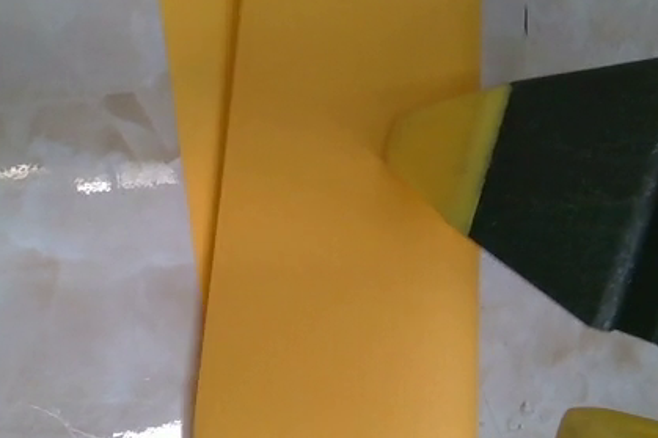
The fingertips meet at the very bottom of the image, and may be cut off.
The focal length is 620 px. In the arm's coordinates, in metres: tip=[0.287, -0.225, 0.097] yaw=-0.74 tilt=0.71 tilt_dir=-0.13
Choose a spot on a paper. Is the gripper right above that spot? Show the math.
Paper: at (338, 383)
Going straight down, the gripper lands at: (66, 320)
Offset right in the picture ≈ 0.072 m
Offset up in the picture ≈ -0.024 m
Picture right, in the arm's axes = (cos(yaw), sin(yaw)) = (cos(-0.74), sin(-0.74)) = (0.738, -0.674)
Picture up, in the arm's axes = (-sin(yaw), cos(yaw)) = (0.674, 0.738)
Move = offset right × picture right + offset up × picture up = 0.072 × (0.738, -0.674) + (-0.024) × (0.674, 0.738) = (0.037, -0.066) m
New position = tip + move = (0.287, -0.225) + (0.037, -0.066) = (0.324, -0.291) m
Distance to move = √(0.037² + (-0.066)²) = 0.076 m
Lined up (within 0.02 m)? 0.076 ≥ 0.02, so no
